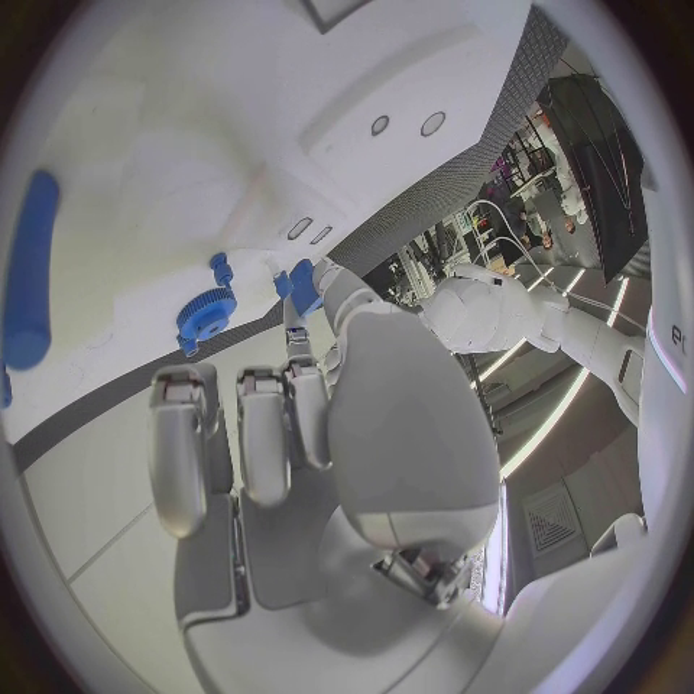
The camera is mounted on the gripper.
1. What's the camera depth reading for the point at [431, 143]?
approximately 12.2cm
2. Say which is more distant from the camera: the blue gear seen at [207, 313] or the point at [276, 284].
the point at [276, 284]
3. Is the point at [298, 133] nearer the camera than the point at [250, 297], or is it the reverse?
the point at [298, 133]
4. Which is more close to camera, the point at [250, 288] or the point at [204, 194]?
the point at [204, 194]
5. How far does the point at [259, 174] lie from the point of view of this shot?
approximately 8.4cm
